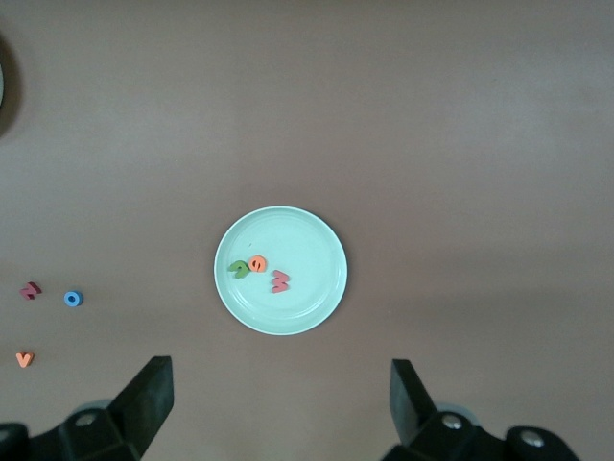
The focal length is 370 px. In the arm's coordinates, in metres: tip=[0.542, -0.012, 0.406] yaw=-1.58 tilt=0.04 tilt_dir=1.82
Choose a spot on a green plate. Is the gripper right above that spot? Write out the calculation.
Green plate: at (307, 245)
Going straight down, the gripper lands at: (309, 238)
Offset right in the image ≈ -0.003 m
Offset up in the image ≈ -0.011 m
Image right, in the arm's axes = (cos(yaw), sin(yaw)) = (cos(-1.58), sin(-1.58)) = (-0.009, -1.000)
Image up, in the arm's axes = (-sin(yaw), cos(yaw)) = (1.000, -0.009)
Move = offset right × image right + offset up × image up = -0.003 × (-0.009, -1.000) + (-0.011) × (1.000, -0.009) = (-0.011, 0.003) m
New position = tip + move = (0.542, -0.012) + (-0.011, 0.003) = (0.531, -0.009) m
Distance to move = √((-0.011)² + 0.003²) = 0.011 m
Lined up (within 0.02 m)? 0.011 < 0.02, so yes
